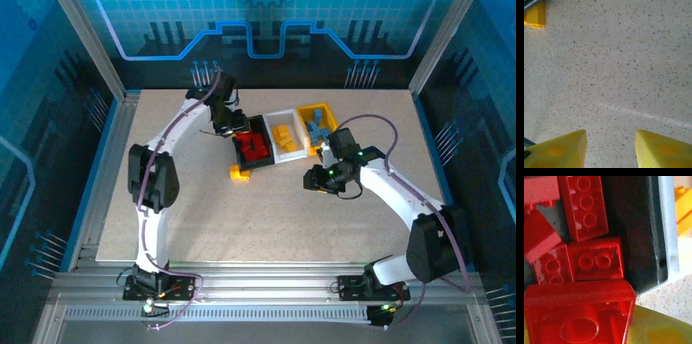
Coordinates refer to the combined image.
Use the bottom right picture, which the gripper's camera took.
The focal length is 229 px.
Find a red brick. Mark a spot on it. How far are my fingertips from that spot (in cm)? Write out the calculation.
Where the fingertips would meet: pixel (579, 313), depth ~ 9.3 cm
Red brick: pixel (579, 315), depth ~ 6.1 cm
Ahead = object depth - fingertip depth = 6.1 - 9.3 = -3.2 cm
Right of the fingertips ~ 0.0 cm
Down from the fingertips ~ -1.1 cm
Total distance = sqrt(ahead**2 + right**2 + down**2) = sqrt((-3.2)**2 + 0.0**2 + (-1.1)**2) = 3.4 cm
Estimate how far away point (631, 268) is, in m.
0.201
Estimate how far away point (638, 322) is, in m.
0.071
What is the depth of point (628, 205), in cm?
18.2
